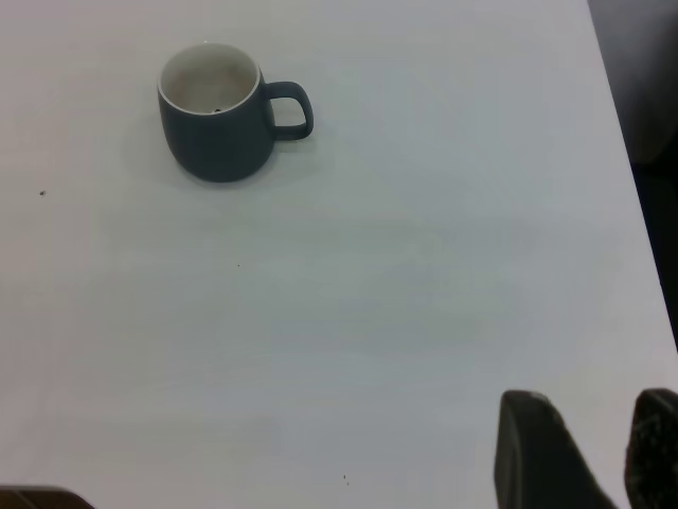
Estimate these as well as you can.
Prompt: I'm trying to figure out if point 325,315 or point 464,127 is closer to the camera. Which? Answer in JSON.
Response: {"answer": "point 325,315"}

Prompt: I'm trying to figure out if point 111,36 or point 254,216 is closer to the camera. Which? Answer in JSON.
Response: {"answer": "point 254,216"}

Prompt: the camera and point 263,298 less than 90 cm apart? Answer in JSON.
Response: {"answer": true}

Prompt: the depth at point 369,190 in cm? Answer in JSON.
Response: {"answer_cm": 57.2}

Prompt: Estimate the true distance between point 254,216 and point 464,127. [cm] Answer in JSON.
Response: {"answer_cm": 21.7}

Prompt: Point 567,336 — depth in cm? Answer in JSON.
Response: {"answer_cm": 50.5}

